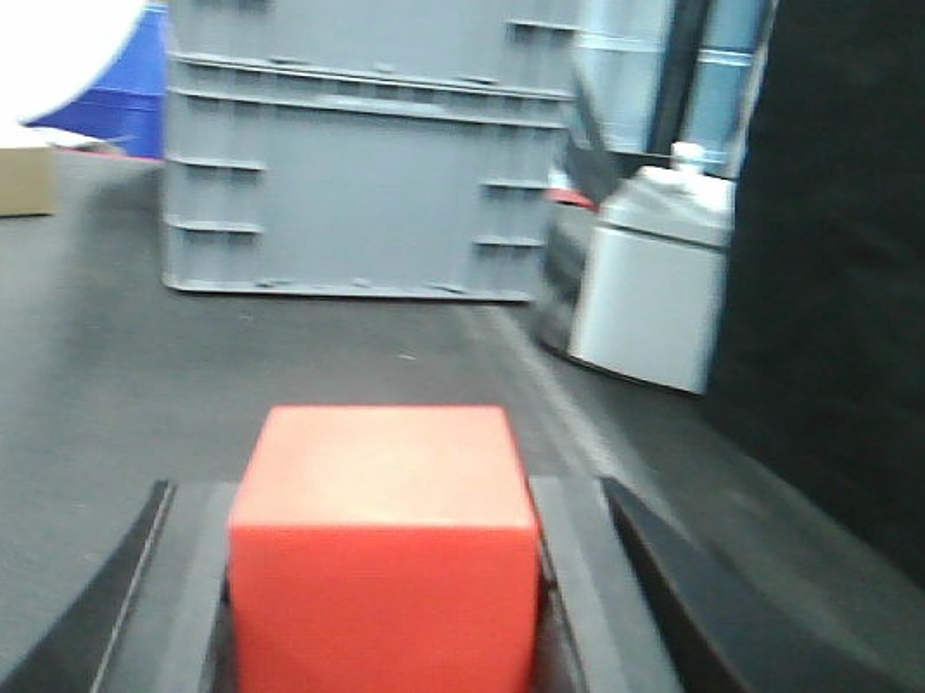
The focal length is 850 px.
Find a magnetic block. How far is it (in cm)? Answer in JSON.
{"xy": [386, 583], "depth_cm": 8.9}
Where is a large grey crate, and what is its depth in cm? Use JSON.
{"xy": [357, 161], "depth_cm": 85.0}
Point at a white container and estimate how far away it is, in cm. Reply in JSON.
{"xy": [649, 289], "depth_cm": 75.6}
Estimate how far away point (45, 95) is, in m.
1.33
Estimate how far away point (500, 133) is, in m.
0.87
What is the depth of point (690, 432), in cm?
68.9
